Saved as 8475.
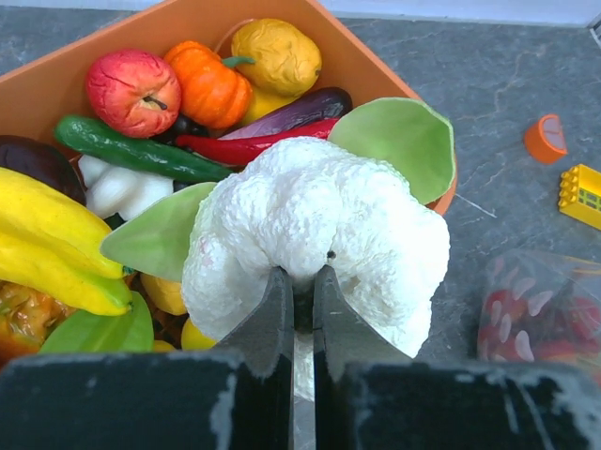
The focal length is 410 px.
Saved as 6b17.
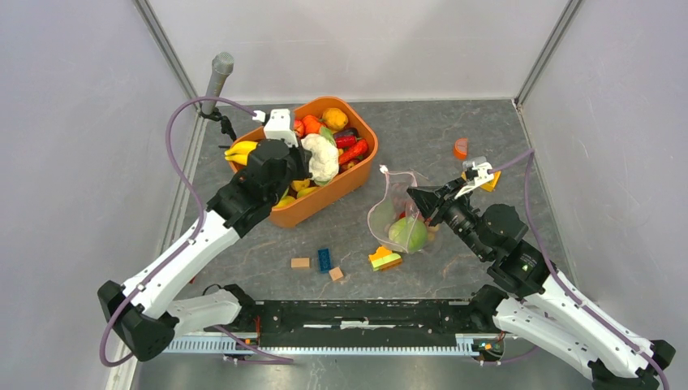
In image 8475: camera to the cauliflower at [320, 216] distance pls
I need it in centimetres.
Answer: about 14.0 cm
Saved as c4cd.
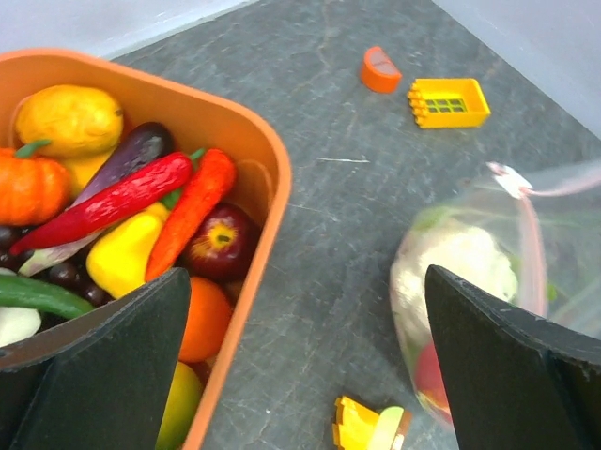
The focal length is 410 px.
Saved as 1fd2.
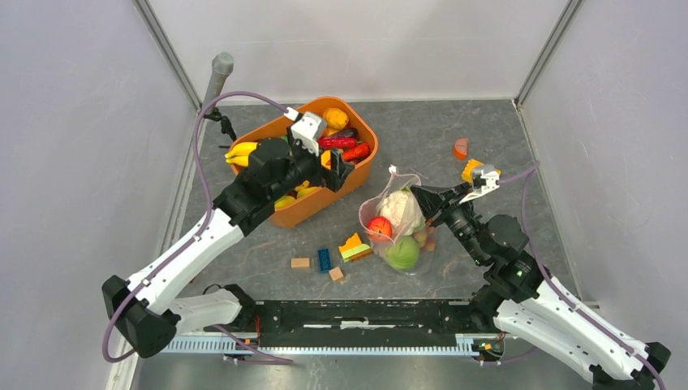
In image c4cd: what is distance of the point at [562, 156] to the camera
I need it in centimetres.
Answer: about 59.1 cm
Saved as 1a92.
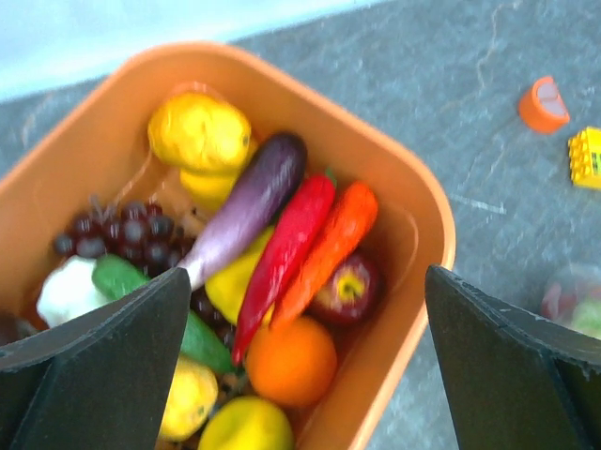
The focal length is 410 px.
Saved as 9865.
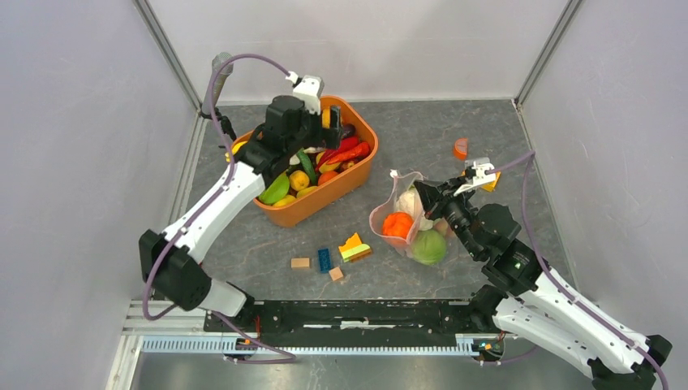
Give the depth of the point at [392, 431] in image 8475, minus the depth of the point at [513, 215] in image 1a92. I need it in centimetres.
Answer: -44.2 cm
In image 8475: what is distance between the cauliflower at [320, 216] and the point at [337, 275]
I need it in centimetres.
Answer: about 2.3 cm
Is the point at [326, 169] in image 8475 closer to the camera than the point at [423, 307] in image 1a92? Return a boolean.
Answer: true
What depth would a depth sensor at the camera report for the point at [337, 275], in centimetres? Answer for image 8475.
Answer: about 14.6 cm
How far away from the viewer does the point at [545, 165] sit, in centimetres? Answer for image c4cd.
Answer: about 57.9 cm
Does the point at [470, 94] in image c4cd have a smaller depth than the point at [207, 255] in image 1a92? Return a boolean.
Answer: false
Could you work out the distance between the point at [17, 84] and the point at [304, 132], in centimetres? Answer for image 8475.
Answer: about 20.8 cm
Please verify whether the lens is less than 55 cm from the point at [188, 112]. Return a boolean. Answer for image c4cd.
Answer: true
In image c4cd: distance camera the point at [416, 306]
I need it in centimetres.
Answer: about 31.0 cm
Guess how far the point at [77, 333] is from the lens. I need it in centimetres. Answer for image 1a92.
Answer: about 8.8 cm
